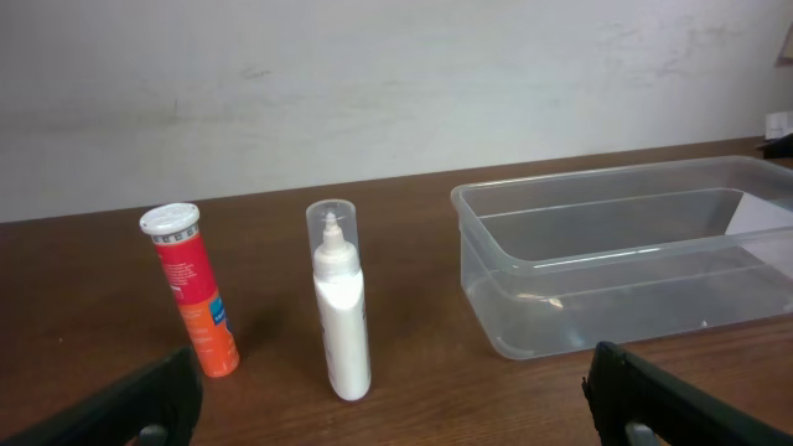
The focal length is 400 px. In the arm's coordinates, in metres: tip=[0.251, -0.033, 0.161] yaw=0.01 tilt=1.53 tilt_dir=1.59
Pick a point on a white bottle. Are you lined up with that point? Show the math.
White bottle: at (337, 264)
Where the gripper would land if lowered straight down: below the image
Error right in the image ≈ -0.037 m
Error up in the image ≈ 0.130 m
Image right, in the arm's axes = (cos(yaw), sin(yaw)) = (cos(0.01), sin(0.01)) = (1.000, 0.010)
Image up, in the arm's axes = (-sin(yaw), cos(yaw)) = (-0.010, 1.000)
Move = error right × image right + error up × image up = -0.037 × (1.000, 0.010) + 0.130 × (-0.010, 1.000) = (-0.038, 0.130) m
Goal = tip + move = (0.251, -0.033) + (-0.038, 0.130) = (0.213, 0.097) m
Distance to move = √((-0.038)² + 0.130²) = 0.135 m
Lined up (within 0.02 m)? 0.135 ≥ 0.02, so no
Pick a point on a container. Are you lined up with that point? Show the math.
Container: at (635, 253)
Where the gripper would land if lowered straight down: below the image
Error right in the image ≈ 0.158 m
Error up in the image ≈ 0.160 m
Image right, in the arm's axes = (cos(yaw), sin(yaw)) = (cos(0.01), sin(0.01)) = (1.000, 0.010)
Image up, in the arm's axes = (-sin(yaw), cos(yaw)) = (-0.010, 1.000)
Move = error right × image right + error up × image up = 0.158 × (1.000, 0.010) + 0.160 × (-0.010, 1.000) = (0.156, 0.162) m
Goal = tip + move = (0.251, -0.033) + (0.156, 0.162) = (0.407, 0.129) m
Distance to move = √(0.156² + 0.162²) = 0.225 m
Lined up (within 0.02 m)? 0.225 ≥ 0.02, so no
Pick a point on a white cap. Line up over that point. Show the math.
White cap: at (169, 218)
Where the gripper would land if lowered straight down: below the image
Error right in the image ≈ -0.144 m
Error up in the image ≈ 0.152 m
Image right, in the arm's axes = (cos(yaw), sin(yaw)) = (cos(0.01), sin(0.01)) = (1.000, 0.010)
Image up, in the arm's axes = (-sin(yaw), cos(yaw)) = (-0.010, 1.000)
Move = error right × image right + error up × image up = -0.144 × (1.000, 0.010) + 0.152 × (-0.010, 1.000) = (-0.146, 0.151) m
Goal = tip + move = (0.251, -0.033) + (-0.146, 0.151) = (0.105, 0.118) m
Distance to move = √((-0.146)² + 0.151²) = 0.210 m
Lined up before the move (within 0.02 m)? 0.210 ≥ 0.02, so no
